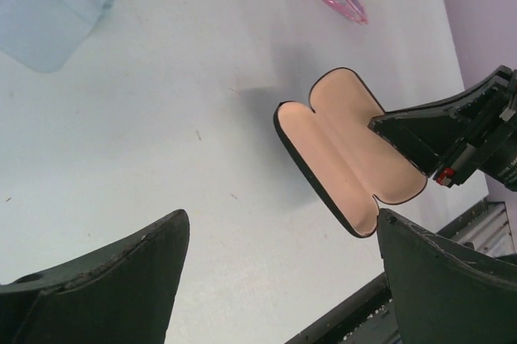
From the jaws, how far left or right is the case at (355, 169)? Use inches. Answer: 3.0 inches to the right.
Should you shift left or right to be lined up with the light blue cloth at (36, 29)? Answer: Left.
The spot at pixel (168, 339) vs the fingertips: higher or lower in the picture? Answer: Lower.
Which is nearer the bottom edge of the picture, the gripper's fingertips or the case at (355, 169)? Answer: The gripper's fingertips.
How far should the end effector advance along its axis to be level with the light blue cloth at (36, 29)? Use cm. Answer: 16.2 centimetres.
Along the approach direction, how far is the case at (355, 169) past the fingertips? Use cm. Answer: 14.7 centimetres.
